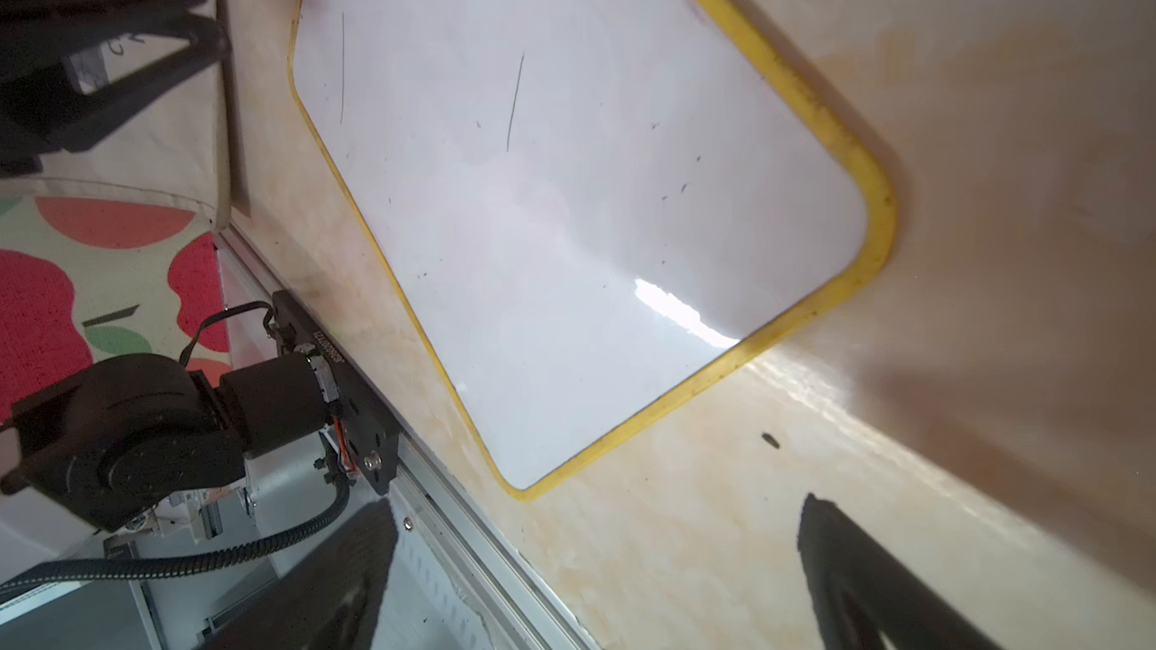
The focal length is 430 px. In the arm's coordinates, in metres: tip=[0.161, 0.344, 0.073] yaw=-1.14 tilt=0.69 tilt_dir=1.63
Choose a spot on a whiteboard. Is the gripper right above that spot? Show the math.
Whiteboard: pixel (604, 204)
Where the gripper would land: (708, 413)
Error right in the image ≈ -0.042 m
Error up in the image ≈ 0.063 m
Image right, in the arm's axes = (cos(yaw), sin(yaw)) = (cos(-1.14), sin(-1.14)) = (0.418, -0.909)
Image up, in the arm's axes = (-sin(yaw), cos(yaw)) = (0.909, 0.418)
Move = error right × image right + error up × image up = -0.042 × (0.418, -0.909) + 0.063 × (0.909, 0.418) = (0.040, 0.065) m
New position = tip + move = (0.161, 0.344) + (0.040, 0.065) = (0.201, 0.409) m
Distance to move = √(0.040² + 0.065²) = 0.076 m
Lined up (within 0.02 m)? 0.076 ≥ 0.02, so no
